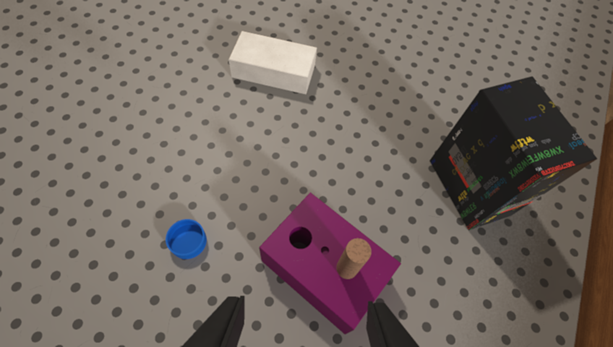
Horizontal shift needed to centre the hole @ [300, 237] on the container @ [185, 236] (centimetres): 10.5
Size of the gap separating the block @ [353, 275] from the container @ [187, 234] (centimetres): 5.5
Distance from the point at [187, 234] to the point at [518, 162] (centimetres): 29.4
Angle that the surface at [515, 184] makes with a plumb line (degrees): 0
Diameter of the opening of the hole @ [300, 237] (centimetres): 2.0
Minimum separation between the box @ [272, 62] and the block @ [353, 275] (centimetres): 14.9
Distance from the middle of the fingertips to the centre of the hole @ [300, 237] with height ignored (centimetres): 7.7
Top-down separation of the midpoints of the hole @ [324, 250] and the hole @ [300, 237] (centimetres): 2.3
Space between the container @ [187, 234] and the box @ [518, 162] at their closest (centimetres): 25.0
